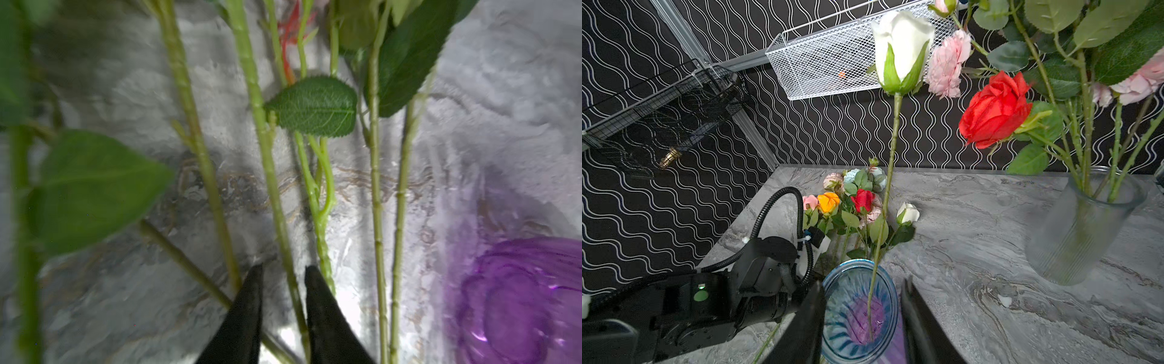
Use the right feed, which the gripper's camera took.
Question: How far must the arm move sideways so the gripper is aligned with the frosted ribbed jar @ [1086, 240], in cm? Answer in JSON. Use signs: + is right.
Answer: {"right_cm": 32.7}

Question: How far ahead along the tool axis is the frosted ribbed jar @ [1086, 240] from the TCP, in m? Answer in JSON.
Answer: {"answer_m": 0.160}

